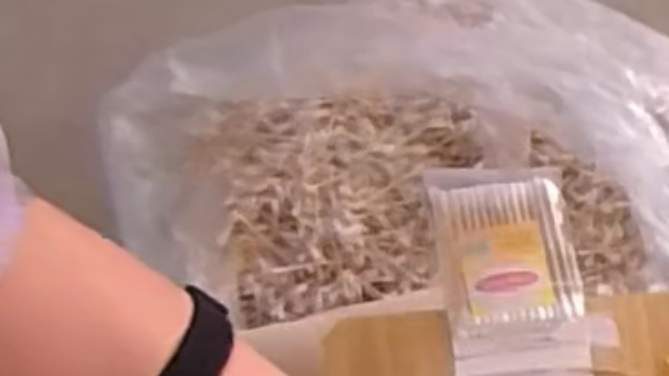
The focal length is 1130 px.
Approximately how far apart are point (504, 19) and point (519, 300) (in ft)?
1.770

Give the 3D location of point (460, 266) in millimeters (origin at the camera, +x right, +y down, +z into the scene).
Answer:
(58, 36, 510)

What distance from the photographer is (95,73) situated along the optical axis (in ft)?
5.088

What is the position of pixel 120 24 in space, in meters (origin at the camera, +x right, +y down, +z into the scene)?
(-0.285, -0.218, 1.524)

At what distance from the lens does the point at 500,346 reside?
1.646 feet

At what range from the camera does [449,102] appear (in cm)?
92.2

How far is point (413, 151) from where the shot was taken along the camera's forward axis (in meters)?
0.928

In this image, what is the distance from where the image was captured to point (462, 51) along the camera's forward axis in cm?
91.1

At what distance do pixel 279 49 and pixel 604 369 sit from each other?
544 millimetres

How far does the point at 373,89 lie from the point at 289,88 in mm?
74

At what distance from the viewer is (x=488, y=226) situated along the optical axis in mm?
518

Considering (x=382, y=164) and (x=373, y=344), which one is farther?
(x=382, y=164)

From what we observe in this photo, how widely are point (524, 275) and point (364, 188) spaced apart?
1.399 ft

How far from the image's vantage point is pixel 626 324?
0.503 meters

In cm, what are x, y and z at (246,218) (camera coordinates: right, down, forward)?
(-7.2, 2.5, 92.6)

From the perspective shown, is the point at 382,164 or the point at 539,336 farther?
the point at 382,164

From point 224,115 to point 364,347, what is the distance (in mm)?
494

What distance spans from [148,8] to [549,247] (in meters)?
1.090

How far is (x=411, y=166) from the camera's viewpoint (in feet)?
3.046

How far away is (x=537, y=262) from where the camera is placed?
50.7 cm
